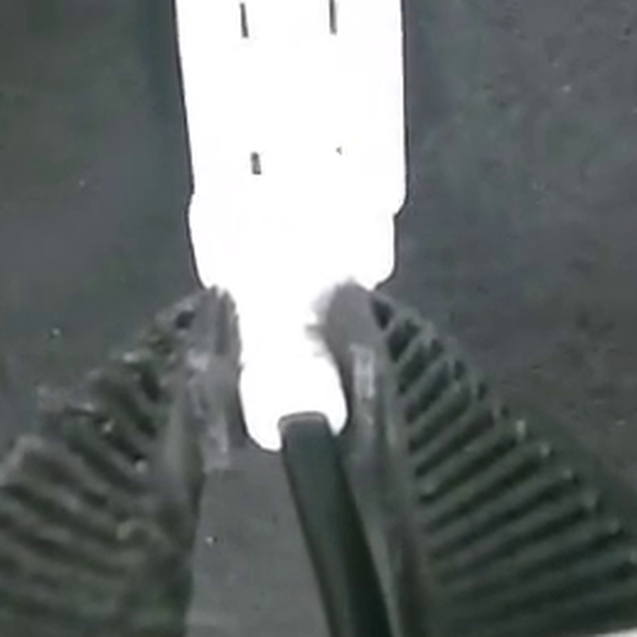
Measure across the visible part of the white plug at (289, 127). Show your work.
Actual span ≈ 2.8 cm
Edge pixels: (191, 134), (402, 121)
Span in the image = sqrt((402 - 191)^2 + (134 - 121)^2) = 211 px
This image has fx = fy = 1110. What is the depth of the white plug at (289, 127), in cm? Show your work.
Distance = focal length * actual span / span in the image = 1110 * 2.8 / 211 = 14.7 cm
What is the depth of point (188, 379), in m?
0.115
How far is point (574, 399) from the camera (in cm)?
19.9
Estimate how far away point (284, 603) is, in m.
0.218
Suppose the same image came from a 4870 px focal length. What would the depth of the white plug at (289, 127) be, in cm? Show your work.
Distance = focal length * actual span / span in the image = 4870 * 2.8 / 211 = 64.6 cm
